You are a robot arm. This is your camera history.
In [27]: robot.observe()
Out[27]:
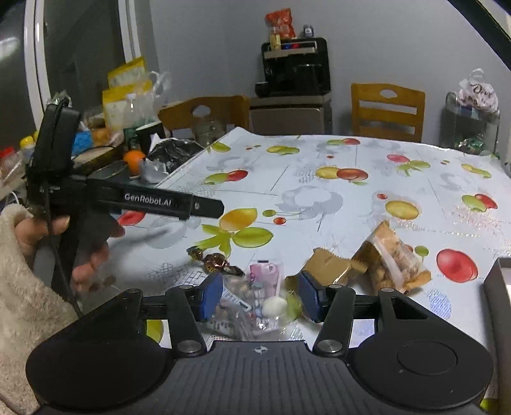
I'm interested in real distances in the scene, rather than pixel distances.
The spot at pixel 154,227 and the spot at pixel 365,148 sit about 20 inches from each other.
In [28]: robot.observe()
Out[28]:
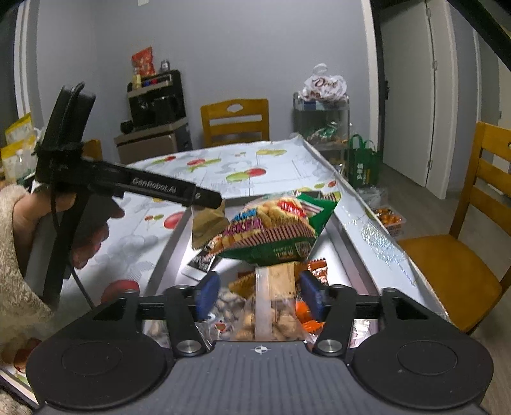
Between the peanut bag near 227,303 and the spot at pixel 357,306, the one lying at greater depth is the peanut bag near 227,303.
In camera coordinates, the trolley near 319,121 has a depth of 56 inches.
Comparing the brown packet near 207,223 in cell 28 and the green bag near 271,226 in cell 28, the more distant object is the brown packet.
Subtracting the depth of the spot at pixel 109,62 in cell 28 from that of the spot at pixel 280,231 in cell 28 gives -41 inches.
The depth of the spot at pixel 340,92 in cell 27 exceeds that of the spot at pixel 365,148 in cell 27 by 28 inches.
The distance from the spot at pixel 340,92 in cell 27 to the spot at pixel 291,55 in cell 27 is 14 inches.
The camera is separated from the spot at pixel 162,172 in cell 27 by 19 inches.
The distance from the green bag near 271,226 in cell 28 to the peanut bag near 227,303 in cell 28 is 3 inches.
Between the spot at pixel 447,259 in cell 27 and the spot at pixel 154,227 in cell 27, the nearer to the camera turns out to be the spot at pixel 447,259 in cell 27.
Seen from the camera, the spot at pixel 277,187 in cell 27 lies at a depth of 16 inches.
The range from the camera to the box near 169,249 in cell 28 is 10 inches.
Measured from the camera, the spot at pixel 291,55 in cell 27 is 45 inches away.
